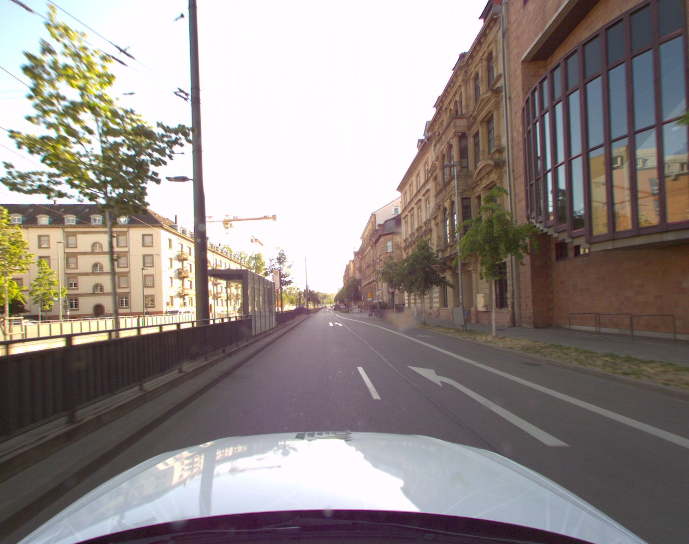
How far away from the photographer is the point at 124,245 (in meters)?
51.5

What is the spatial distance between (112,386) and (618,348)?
12235 millimetres

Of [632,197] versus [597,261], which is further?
[597,261]

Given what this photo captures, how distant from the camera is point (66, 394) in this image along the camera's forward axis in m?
3.40

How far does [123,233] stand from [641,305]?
59.6 m

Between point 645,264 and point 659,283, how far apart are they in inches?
33.0

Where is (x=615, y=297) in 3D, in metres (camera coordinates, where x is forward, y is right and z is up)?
(13.74, 10.13, -1.03)

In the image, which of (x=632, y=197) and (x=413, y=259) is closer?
(x=632, y=197)

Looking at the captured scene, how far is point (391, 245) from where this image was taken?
63.7 meters

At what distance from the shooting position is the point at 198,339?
729 centimetres

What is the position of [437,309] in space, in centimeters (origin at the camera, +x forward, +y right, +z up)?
(3059, 803, -334)

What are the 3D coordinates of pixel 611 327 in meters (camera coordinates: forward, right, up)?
(13.87, 10.18, -2.16)

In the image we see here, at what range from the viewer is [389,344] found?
13343mm

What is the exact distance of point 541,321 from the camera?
1709 cm

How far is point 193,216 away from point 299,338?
8.80 m

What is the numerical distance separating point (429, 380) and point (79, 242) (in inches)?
2385

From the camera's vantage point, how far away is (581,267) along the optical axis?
50.8 feet

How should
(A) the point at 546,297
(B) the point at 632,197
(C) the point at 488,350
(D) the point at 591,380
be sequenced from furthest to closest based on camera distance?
1. (A) the point at 546,297
2. (B) the point at 632,197
3. (C) the point at 488,350
4. (D) the point at 591,380

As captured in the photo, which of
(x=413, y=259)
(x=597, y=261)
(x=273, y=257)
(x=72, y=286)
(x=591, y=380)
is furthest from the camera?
(x=72, y=286)

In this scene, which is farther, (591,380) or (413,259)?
(413,259)

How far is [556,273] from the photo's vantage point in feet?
56.1

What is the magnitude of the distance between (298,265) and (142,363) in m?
21.2

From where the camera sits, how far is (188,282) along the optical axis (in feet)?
204
